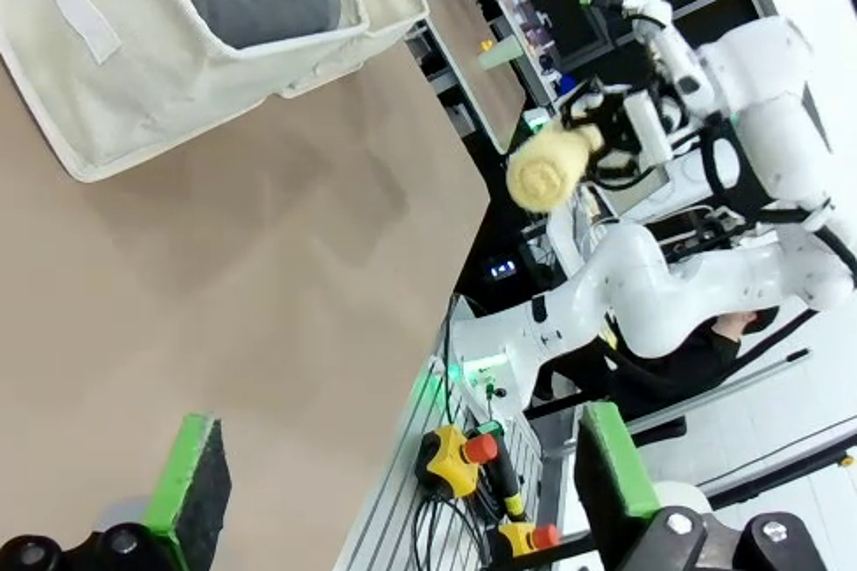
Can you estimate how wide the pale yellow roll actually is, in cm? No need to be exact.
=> About 7 cm
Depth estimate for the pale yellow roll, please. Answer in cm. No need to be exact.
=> About 69 cm
